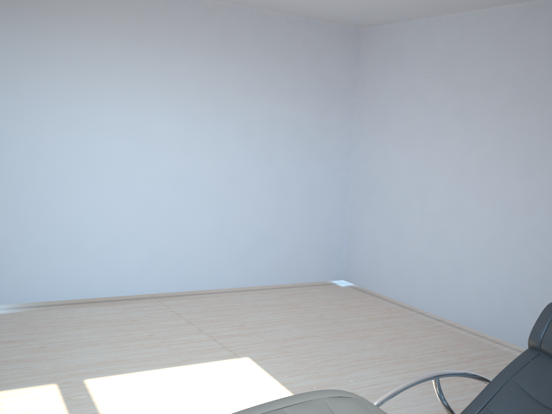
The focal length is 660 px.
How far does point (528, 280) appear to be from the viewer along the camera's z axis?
213 inches

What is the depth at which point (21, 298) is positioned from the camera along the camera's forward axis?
19.6 ft

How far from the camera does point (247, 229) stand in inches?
276

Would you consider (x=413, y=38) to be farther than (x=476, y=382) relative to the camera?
Yes

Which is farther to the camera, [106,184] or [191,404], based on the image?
[106,184]

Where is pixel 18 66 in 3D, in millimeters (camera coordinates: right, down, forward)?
(-2165, -1185, 5738)

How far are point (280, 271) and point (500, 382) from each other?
4.39 meters

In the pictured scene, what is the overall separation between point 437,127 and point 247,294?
260cm

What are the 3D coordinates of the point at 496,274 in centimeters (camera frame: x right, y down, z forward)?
(196, 60, 572)

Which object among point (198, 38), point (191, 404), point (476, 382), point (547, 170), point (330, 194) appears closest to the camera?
point (191, 404)

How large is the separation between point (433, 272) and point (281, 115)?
7.55 ft

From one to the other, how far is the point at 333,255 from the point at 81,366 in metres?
3.67

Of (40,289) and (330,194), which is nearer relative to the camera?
(40,289)

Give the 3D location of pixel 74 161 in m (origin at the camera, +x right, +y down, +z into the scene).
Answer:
(-1.81, -0.41, 6.06)

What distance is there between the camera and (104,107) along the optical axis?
6.13m

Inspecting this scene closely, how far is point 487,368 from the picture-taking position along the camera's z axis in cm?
501

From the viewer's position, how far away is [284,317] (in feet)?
20.2

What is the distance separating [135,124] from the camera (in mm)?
6292

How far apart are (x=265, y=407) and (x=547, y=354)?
155 centimetres

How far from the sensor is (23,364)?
4.61 metres

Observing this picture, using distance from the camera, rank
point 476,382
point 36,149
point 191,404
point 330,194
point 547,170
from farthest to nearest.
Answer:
1. point 330,194
2. point 36,149
3. point 547,170
4. point 476,382
5. point 191,404

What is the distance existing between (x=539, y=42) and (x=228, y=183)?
10.6 feet

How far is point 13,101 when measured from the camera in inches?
226
